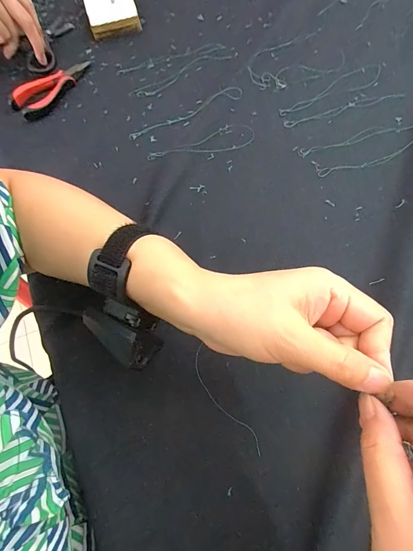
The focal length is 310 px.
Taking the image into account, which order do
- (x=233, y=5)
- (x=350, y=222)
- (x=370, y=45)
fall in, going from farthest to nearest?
(x=233, y=5)
(x=370, y=45)
(x=350, y=222)

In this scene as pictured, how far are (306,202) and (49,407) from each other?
359 mm

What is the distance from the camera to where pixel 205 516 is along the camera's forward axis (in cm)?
28.1

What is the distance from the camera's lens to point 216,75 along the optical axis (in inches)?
17.68

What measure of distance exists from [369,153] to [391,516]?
36.9 centimetres

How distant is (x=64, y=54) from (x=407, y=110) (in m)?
0.477

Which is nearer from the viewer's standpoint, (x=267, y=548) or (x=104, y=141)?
(x=267, y=548)

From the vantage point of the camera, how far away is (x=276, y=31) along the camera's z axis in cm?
47.8

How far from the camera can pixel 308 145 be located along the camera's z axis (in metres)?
0.383

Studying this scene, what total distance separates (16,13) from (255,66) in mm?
301

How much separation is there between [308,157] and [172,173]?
0.160 m

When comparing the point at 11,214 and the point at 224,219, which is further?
the point at 224,219

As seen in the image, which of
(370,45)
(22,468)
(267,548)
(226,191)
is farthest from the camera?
(370,45)

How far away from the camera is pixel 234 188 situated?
369 millimetres

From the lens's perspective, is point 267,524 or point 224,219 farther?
point 224,219

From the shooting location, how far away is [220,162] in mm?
384

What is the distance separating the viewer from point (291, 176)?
362 mm

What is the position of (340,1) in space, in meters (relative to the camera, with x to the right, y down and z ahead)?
(0.208, -0.401, 0.503)

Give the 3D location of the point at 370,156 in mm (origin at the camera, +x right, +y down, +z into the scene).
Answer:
(197, -133, 368)

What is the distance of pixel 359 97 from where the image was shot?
0.412m

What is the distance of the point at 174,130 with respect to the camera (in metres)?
0.412

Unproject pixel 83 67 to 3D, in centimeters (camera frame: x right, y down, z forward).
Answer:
(-16.2, -27.4, 47.4)
